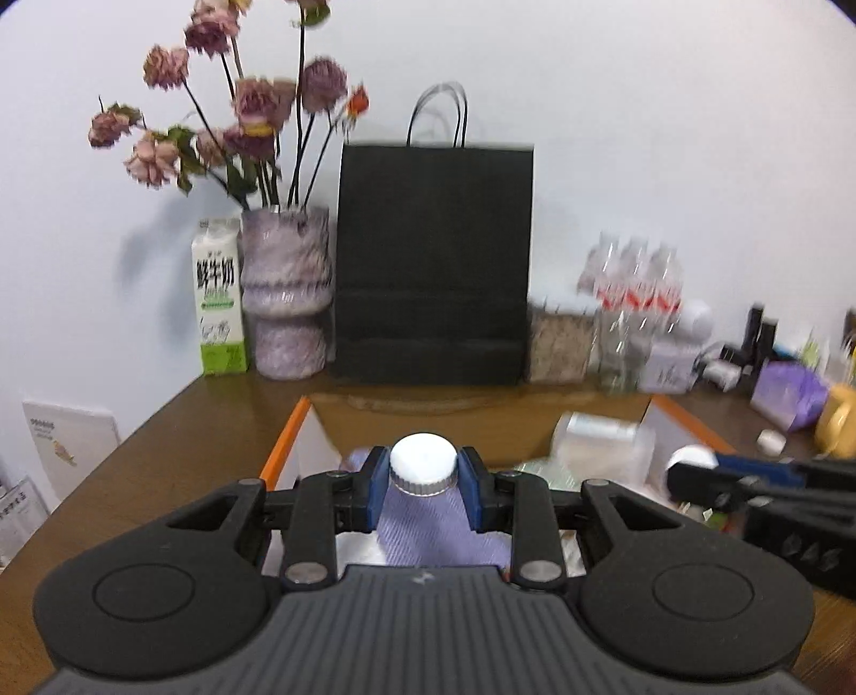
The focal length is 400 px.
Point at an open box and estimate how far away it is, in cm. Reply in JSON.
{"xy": [287, 447], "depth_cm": 25.7}
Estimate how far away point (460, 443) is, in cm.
35.1
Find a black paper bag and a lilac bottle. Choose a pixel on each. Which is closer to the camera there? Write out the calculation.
Black paper bag: at (435, 262), depth ≈ 51.0 cm
Lilac bottle: at (428, 527), depth ≈ 21.1 cm
Depths: 21.1 < 51.0
Answer: lilac bottle
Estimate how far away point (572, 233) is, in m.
0.60
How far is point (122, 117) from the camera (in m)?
0.35
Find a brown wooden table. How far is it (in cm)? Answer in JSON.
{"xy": [177, 444], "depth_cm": 36.7}
